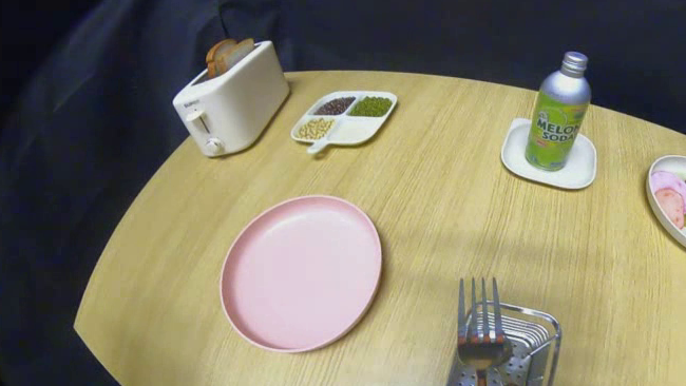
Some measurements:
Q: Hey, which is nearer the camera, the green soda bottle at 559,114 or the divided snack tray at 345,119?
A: the green soda bottle
